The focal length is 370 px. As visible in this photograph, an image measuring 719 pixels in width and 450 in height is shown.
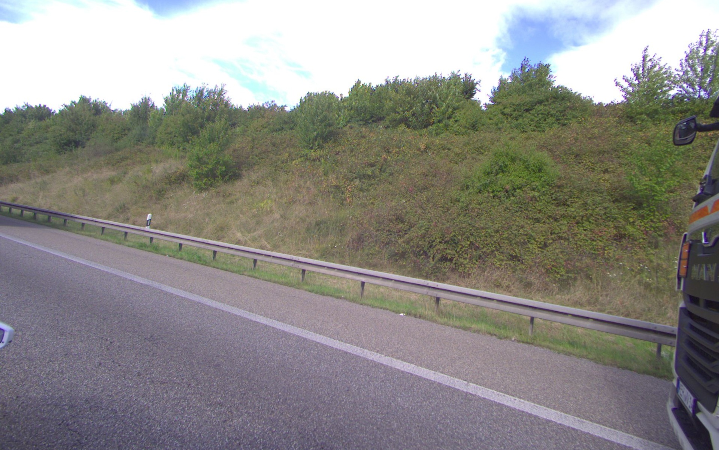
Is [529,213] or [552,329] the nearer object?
[552,329]

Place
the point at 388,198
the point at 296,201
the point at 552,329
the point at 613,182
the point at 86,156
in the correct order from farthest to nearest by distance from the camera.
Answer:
the point at 86,156 > the point at 296,201 > the point at 388,198 > the point at 613,182 > the point at 552,329

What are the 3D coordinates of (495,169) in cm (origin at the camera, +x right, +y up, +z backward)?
(504, 237, -1382)

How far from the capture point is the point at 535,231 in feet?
38.5

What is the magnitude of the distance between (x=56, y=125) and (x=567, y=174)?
234 ft

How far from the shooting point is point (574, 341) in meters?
7.94

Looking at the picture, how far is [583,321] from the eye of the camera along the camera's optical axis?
6633mm

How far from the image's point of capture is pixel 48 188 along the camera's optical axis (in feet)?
106

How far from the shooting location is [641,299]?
9.65 m

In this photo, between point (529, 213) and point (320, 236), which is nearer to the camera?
point (529, 213)

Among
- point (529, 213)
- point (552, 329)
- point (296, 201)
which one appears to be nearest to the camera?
point (552, 329)

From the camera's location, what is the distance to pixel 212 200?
22.8 meters

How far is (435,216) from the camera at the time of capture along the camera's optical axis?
43.7 ft

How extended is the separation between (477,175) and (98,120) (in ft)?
189

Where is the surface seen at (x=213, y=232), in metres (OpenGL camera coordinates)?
(-7.31, 0.14, -18.24)

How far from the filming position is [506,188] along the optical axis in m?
13.4

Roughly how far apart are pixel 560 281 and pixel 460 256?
2.90 metres

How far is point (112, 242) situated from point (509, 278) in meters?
14.9

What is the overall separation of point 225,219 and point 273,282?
10995 millimetres

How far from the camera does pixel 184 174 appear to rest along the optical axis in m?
26.9

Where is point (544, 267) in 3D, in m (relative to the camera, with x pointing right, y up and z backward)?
(5.31, -0.92, -10.72)

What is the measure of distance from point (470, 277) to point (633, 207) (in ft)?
17.9

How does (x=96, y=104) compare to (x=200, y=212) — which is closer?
(x=200, y=212)
